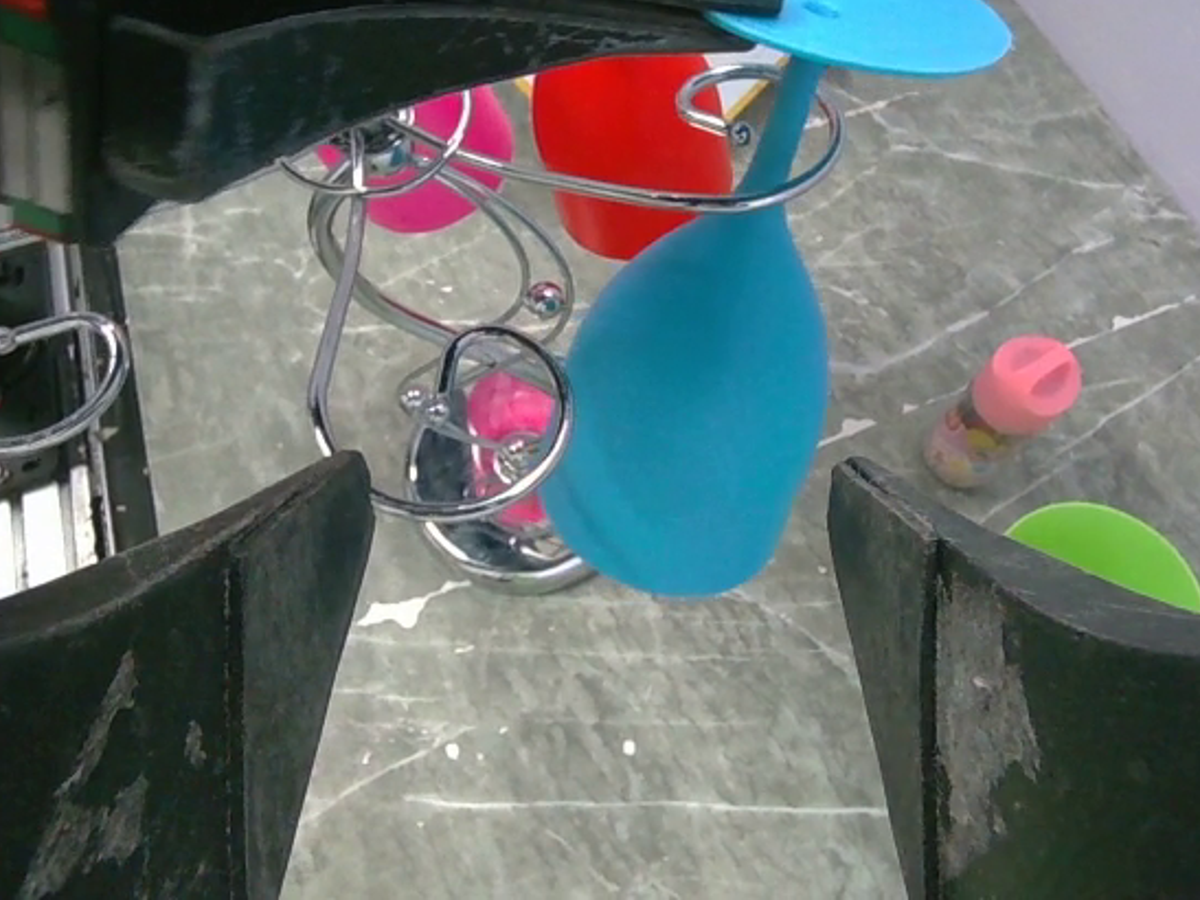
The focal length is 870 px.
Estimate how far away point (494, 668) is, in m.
0.476
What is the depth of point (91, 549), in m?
0.511
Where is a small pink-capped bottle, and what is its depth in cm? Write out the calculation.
Position in the image: (1027, 385)
Edges: (973, 383), (1027, 437)
Span in the image = √((1027 − 973)² + (437 − 383)²) = 76 px
Physical span ≈ 3.7 cm
Depth = focal length × physical span / span in the image = 870 × 3.7 / 76 = 42.4 cm
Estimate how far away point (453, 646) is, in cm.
48.2
